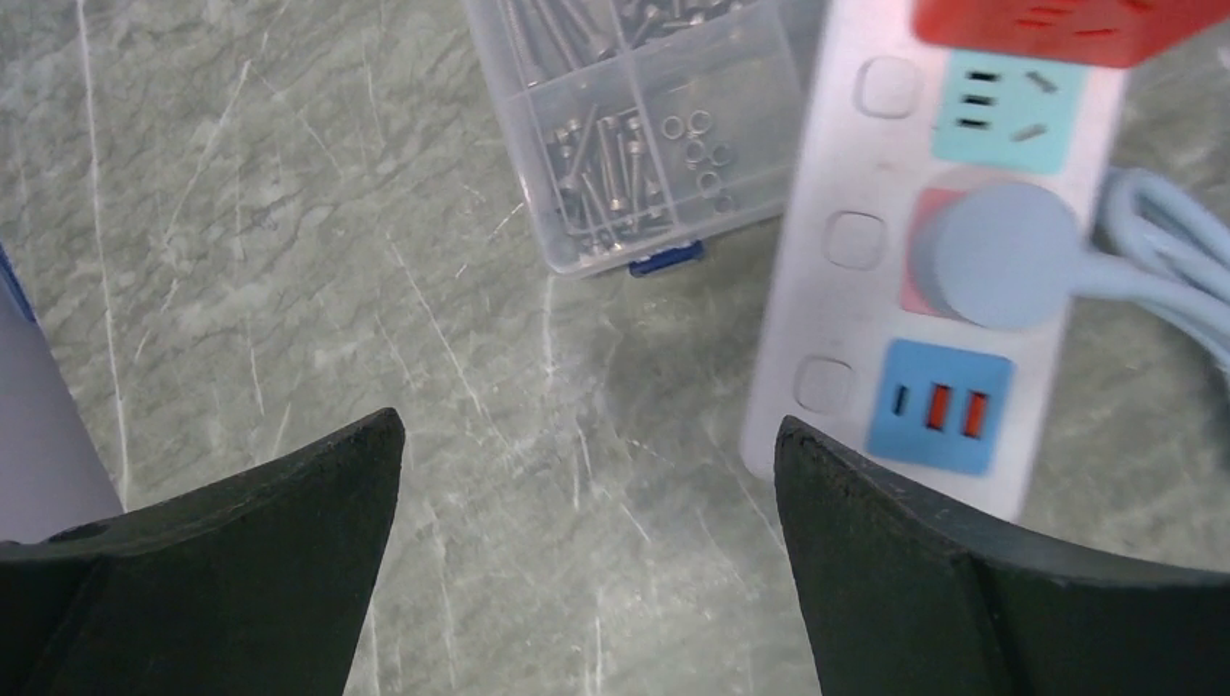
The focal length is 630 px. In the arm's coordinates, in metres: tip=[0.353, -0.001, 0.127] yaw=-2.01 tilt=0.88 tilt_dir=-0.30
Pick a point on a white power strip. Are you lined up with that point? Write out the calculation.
White power strip: at (856, 160)
Where the gripper would land, going straight down: (642, 388)
Error right in the image ≈ 0.067 m
Error up in the image ≈ 0.071 m
Image right, in the arm's axes = (cos(yaw), sin(yaw)) = (cos(-2.01), sin(-2.01)) = (-0.425, -0.905)
Image up, in the arm's axes = (-sin(yaw), cos(yaw)) = (0.905, -0.425)
Move = error right × image right + error up × image up = 0.067 × (-0.425, -0.905) + 0.071 × (0.905, -0.425) = (0.036, -0.091) m
New position = tip + move = (0.353, -0.001) + (0.036, -0.091) = (0.389, -0.092) m
Length of the move = √(0.036² + (-0.091)²) = 0.098 m
Lined up (within 0.02 m)? 0.098 ≥ 0.02, so no
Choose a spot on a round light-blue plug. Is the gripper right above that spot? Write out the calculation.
Round light-blue plug: at (995, 258)
Where the gripper would land, going straight down: (642, 388)
Error right in the image ≈ 0.098 m
Error up in the image ≈ 0.041 m
Image right, in the arm's axes = (cos(yaw), sin(yaw)) = (cos(-2.01), sin(-2.01)) = (-0.425, -0.905)
Image up, in the arm's axes = (-sin(yaw), cos(yaw)) = (0.905, -0.425)
Move = error right × image right + error up × image up = 0.098 × (-0.425, -0.905) + 0.041 × (0.905, -0.425) = (-0.005, -0.106) m
New position = tip + move = (0.353, -0.001) + (-0.005, -0.106) = (0.348, -0.107) m
Length of the move = √((-0.005)² + (-0.106)²) = 0.106 m
Lined up (within 0.02 m)? 0.106 ≥ 0.02, so no
